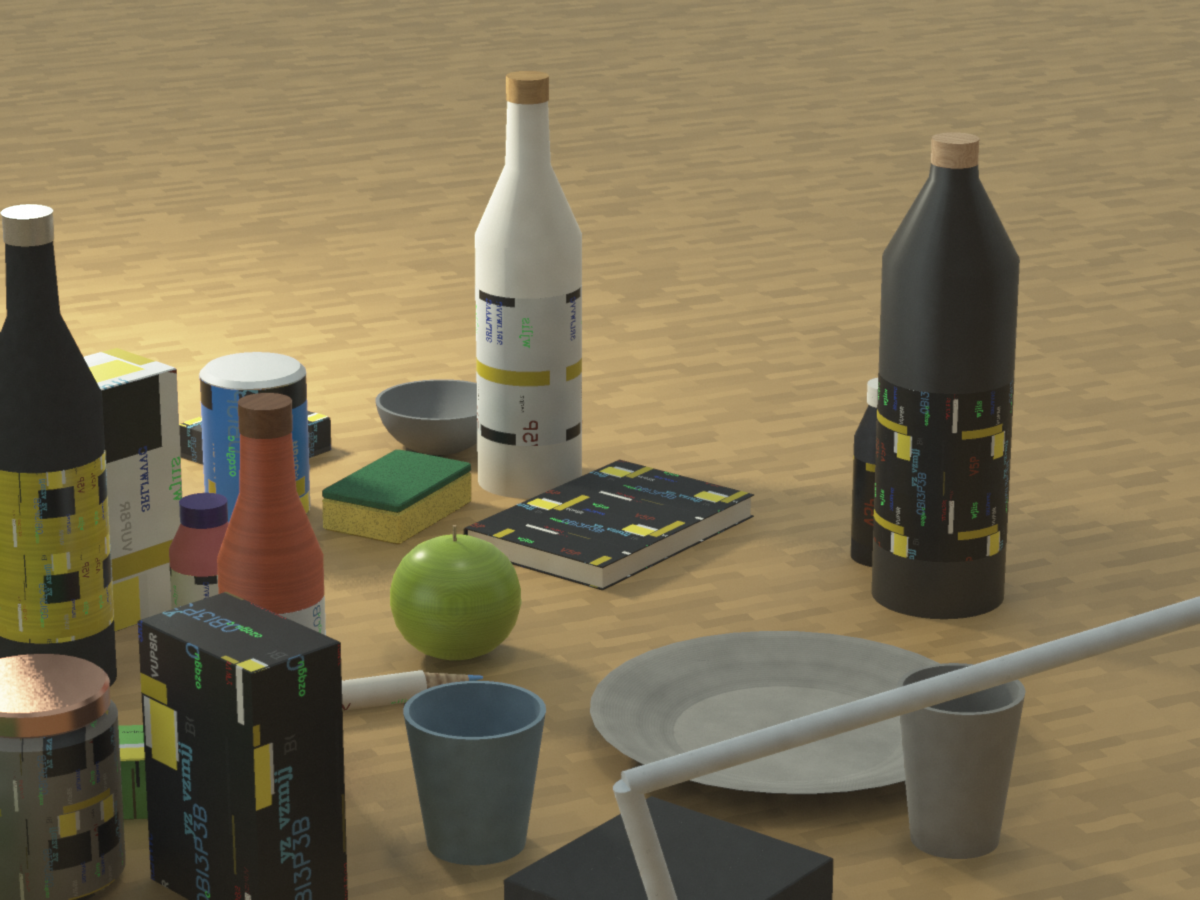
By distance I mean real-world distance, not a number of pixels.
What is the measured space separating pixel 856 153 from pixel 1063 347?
657 millimetres

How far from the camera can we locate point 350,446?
2407mm

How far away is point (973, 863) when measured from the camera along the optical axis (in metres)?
1.76

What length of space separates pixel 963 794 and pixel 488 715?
0.27 m

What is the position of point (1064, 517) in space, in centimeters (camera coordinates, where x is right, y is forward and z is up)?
(32.9, 226.6, -4.8)

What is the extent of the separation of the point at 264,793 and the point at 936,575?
58.8cm

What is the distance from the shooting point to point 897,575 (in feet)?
6.86

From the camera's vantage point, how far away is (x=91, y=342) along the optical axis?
2.65 meters

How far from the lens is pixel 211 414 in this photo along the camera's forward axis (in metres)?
2.22

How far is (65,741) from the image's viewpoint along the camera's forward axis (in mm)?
1678

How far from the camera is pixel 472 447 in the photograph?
7.890 ft

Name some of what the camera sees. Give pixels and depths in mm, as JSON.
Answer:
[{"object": "cup", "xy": [475, 767], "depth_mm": 1728}]

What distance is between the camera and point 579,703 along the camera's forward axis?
77.25 inches

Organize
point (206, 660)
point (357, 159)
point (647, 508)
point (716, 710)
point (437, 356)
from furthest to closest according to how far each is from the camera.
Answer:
point (357, 159), point (437, 356), point (647, 508), point (716, 710), point (206, 660)

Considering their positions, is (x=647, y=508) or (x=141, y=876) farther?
(x=647, y=508)

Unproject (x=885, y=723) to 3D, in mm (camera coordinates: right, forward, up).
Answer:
(172, 1925, -164)

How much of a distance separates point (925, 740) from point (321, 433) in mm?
769

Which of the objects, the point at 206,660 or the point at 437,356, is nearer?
the point at 206,660
